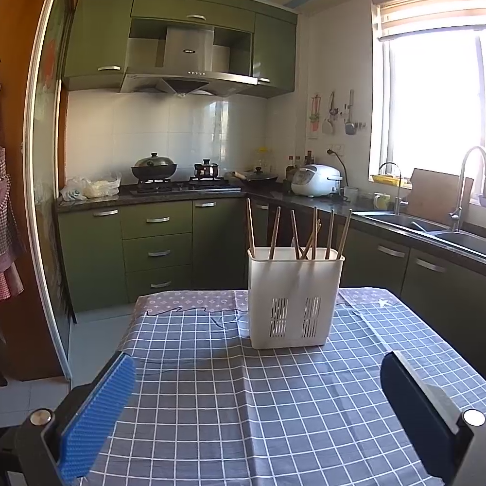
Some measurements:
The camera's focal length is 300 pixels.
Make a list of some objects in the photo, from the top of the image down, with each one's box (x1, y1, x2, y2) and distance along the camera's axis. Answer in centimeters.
range hood: [121, 26, 258, 96], 170.2 cm
black cooking pot: [132, 153, 176, 181], 181.2 cm
white rice cooker: [291, 164, 342, 197], 179.1 cm
wooden cutting board: [406, 169, 473, 226], 135.5 cm
stainless steel sink: [353, 211, 446, 232], 142.8 cm

